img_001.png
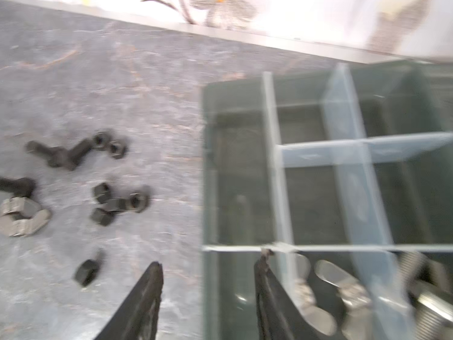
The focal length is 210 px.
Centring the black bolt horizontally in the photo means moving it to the right.
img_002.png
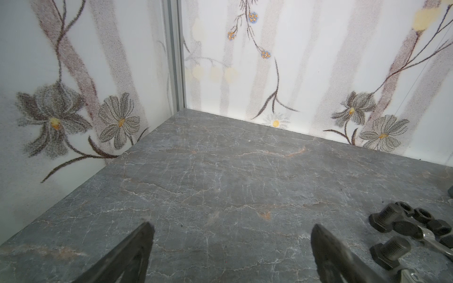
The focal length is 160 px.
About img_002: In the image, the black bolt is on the right.
